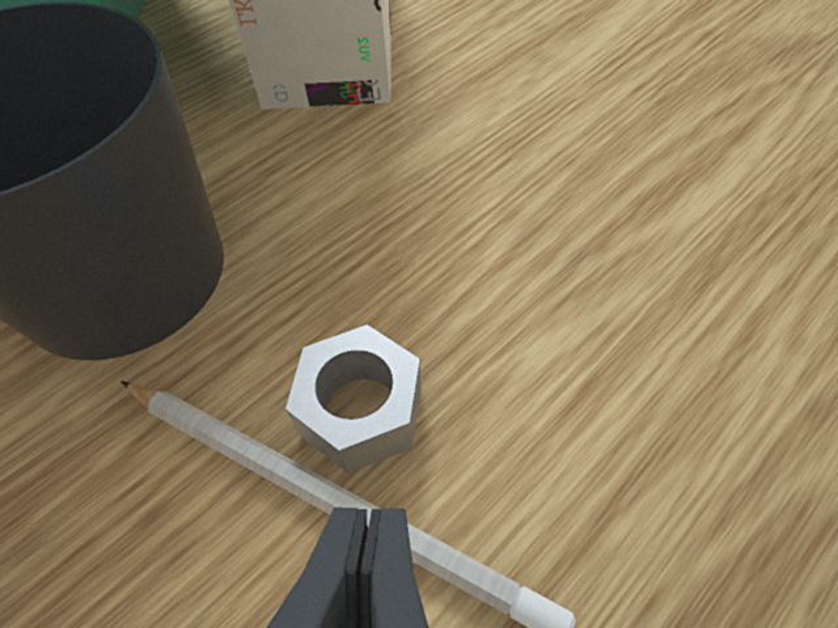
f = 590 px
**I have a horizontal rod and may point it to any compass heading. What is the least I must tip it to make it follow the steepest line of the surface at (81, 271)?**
Around 85°.

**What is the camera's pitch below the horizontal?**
Around 55°.

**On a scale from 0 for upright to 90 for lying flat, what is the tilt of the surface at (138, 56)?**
Around 5°.

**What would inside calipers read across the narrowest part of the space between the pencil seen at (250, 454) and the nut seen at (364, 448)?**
Around 5 mm.

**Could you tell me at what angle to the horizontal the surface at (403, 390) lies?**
Around 0°.

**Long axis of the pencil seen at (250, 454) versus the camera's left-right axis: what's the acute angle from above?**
Around 28°.

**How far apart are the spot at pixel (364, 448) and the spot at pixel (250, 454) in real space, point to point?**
Around 31 mm.

